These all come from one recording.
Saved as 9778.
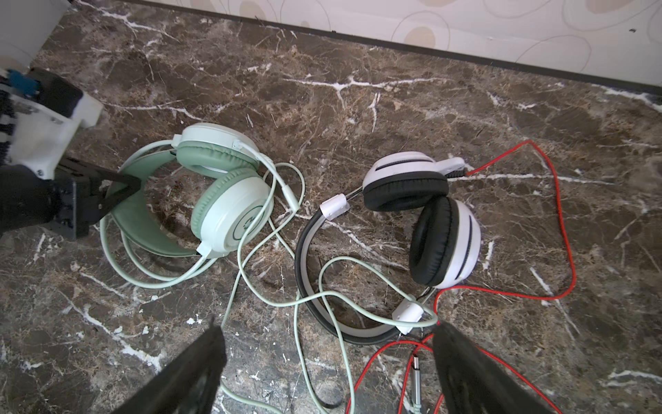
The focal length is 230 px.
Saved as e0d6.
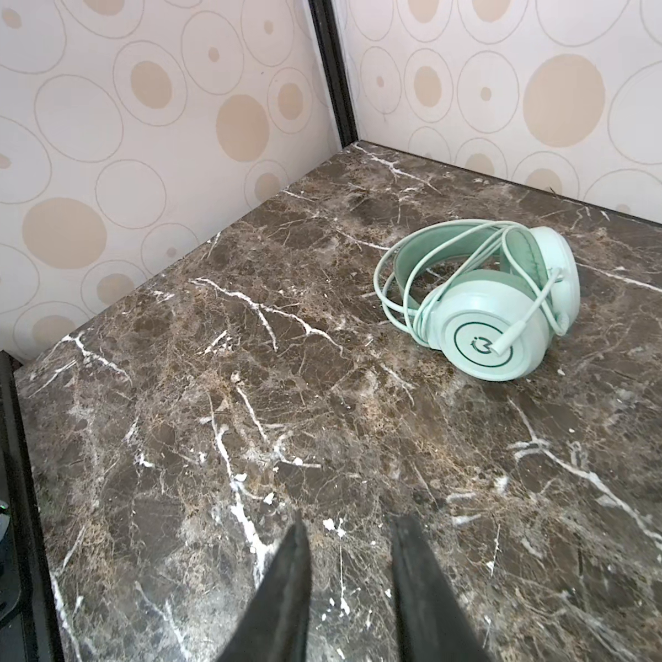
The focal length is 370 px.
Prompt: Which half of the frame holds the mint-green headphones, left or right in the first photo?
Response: left

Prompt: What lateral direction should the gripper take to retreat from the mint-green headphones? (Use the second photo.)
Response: left

